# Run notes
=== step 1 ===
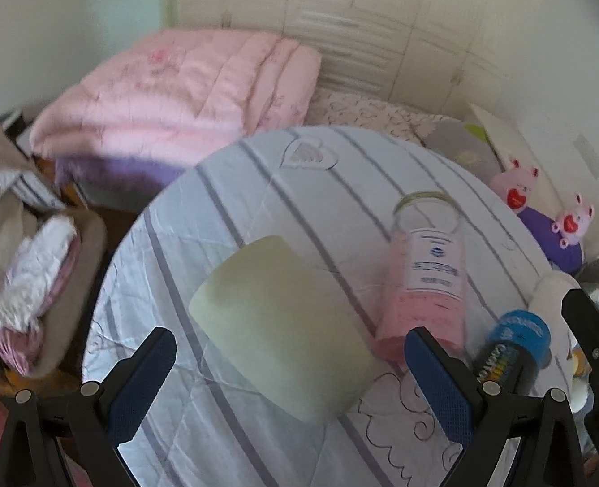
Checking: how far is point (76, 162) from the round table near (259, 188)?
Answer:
950 mm.
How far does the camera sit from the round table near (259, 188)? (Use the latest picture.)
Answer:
268 mm.
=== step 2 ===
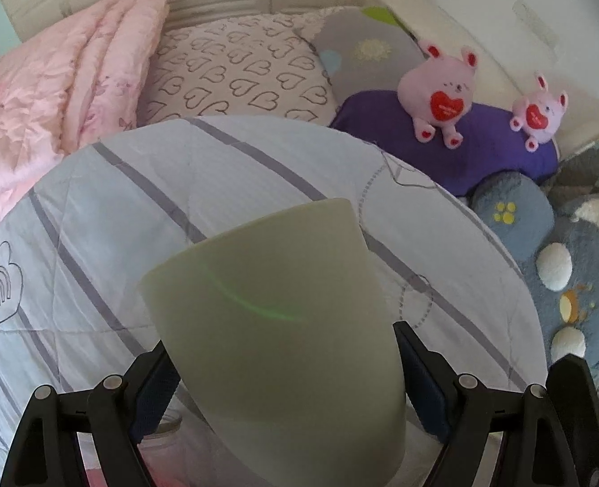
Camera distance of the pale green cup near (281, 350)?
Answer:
66 mm.
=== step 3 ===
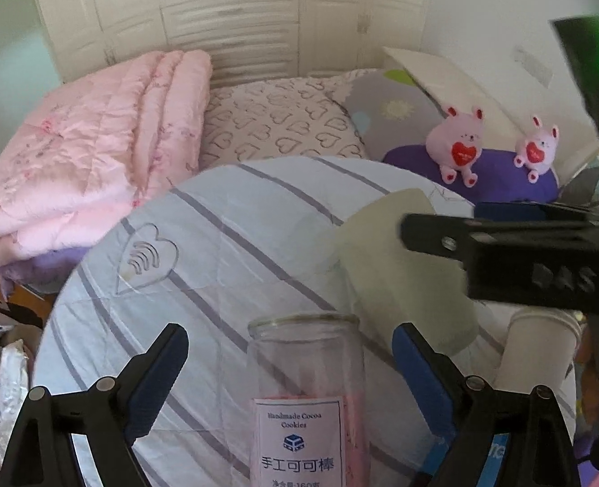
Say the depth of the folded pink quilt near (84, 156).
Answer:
547 mm.
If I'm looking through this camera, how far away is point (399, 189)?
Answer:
264 mm.
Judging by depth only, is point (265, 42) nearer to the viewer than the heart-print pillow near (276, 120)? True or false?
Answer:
False.
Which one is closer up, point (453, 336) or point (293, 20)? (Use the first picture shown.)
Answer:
Point (453, 336).
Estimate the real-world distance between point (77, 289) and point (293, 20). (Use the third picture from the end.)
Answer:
1810 mm.
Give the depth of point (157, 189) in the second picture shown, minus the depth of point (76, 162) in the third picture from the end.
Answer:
-594 mm.
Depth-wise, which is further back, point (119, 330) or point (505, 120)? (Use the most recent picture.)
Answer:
Point (505, 120).
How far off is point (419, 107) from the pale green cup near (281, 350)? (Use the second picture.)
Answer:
404 mm.
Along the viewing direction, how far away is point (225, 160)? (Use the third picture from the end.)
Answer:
285 mm.
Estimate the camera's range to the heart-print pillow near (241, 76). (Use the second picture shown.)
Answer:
759 mm.
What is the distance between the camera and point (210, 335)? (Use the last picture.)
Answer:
184 mm.
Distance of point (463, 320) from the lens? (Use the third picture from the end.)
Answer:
159 mm.
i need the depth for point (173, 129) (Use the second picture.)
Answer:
167 mm.
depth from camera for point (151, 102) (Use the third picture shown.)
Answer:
718 mm.
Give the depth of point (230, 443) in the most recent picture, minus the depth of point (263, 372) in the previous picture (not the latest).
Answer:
80 mm.
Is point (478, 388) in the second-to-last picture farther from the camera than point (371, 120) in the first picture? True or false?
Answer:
False.
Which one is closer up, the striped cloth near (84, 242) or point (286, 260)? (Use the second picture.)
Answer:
Point (286, 260).
